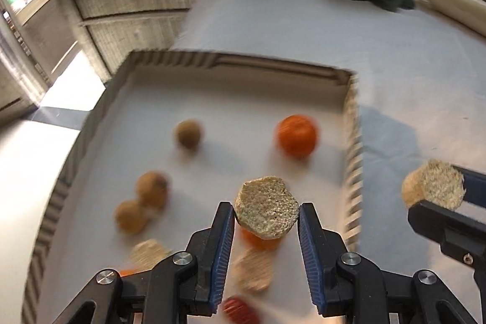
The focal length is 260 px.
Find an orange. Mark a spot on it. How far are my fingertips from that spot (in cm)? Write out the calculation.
Where the fingertips would meet: pixel (264, 217), depth ≈ 13.1 cm
Orange: pixel (297, 132), depth ≈ 19.0 cm
Ahead = object depth - fingertip depth = 19.0 - 13.1 = 5.9 cm
Right of the fingertips ≈ 2.4 cm
Down from the fingertips ≈ -4.8 cm
Total distance = √(ahead² + right² + down²) = √(5.9² + 2.4² + (-4.8)²) = 8.0 cm
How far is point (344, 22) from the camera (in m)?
0.313
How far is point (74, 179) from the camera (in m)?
0.177
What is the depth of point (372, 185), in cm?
20.0
